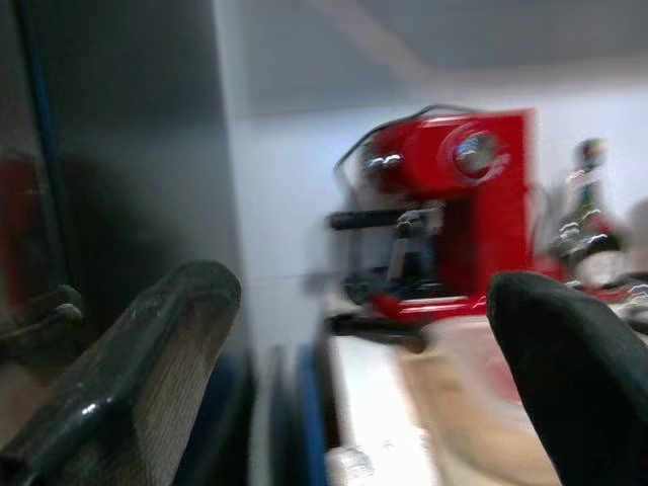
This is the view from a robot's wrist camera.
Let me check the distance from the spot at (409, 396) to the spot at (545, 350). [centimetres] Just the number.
30.7
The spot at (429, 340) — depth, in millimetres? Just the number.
418
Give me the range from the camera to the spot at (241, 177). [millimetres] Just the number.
687
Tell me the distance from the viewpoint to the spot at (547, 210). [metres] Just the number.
0.670
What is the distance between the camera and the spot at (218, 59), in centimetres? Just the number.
67.6
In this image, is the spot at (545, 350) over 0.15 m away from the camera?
No.
